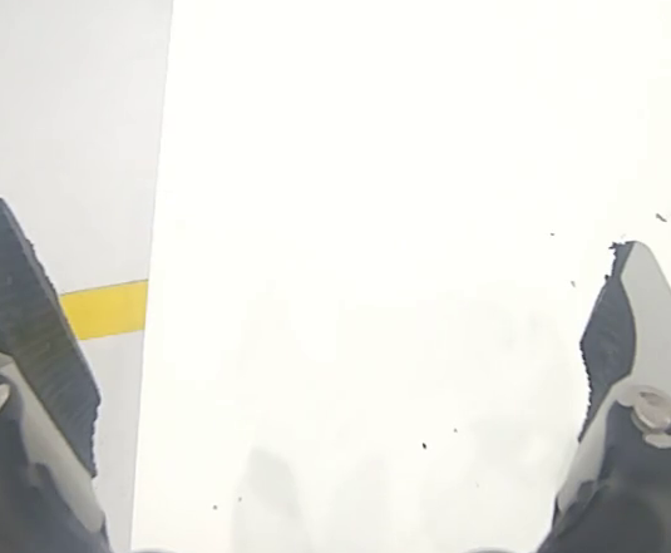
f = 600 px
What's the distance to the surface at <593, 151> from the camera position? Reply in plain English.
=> Looks like 0.264 metres.
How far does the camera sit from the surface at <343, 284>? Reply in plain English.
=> It's about 0.260 metres away.
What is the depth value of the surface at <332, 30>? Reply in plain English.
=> Looks like 0.331 metres.
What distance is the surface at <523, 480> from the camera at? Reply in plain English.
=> Around 0.214 metres.
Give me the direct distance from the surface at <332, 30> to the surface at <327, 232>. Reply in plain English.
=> That's roughly 0.134 metres.
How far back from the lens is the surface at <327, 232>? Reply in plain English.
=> I'd estimate 0.272 metres.
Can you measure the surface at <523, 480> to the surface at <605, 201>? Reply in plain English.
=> Approximately 0.120 metres.
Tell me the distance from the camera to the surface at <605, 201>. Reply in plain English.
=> Roughly 0.253 metres from the viewpoint.
